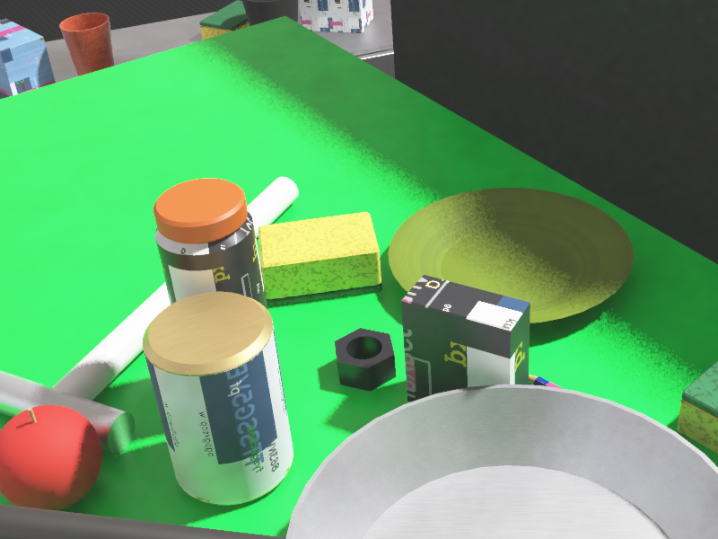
Input: the depth at the plate at pixel (517,248)?
Output: 79.9 cm.
Input: From where the camera sits, does the sponge at pixel (319,259) lie nearer than the can at pixel (220,396)?
Output: Nope.
Input: Depth estimate for pixel (692,346), please.
Output: 69.3 cm.
Input: What depth does the camera see the box at pixel (462,338) at?
Output: 61.2 cm.
Input: distance from camera to pixel (12,527)?
Output: 51.5 cm.
Input: Estimate the camera's range to pixel (648,57).
Output: 98.2 cm.
Input: Compared with pixel (177,428), is pixel (650,313) farther from the camera?
Output: Yep.
